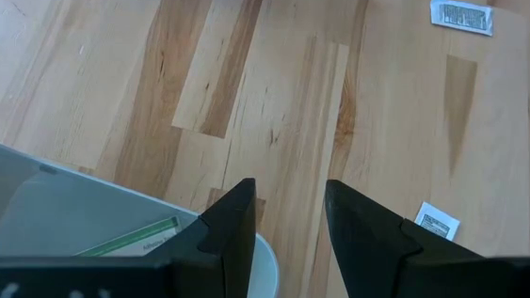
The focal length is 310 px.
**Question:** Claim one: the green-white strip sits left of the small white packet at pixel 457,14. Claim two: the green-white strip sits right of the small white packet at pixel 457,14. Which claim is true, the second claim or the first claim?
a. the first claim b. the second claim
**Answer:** a.

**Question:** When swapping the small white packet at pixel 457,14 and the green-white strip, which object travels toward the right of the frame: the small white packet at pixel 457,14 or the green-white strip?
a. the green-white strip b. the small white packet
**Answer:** a.

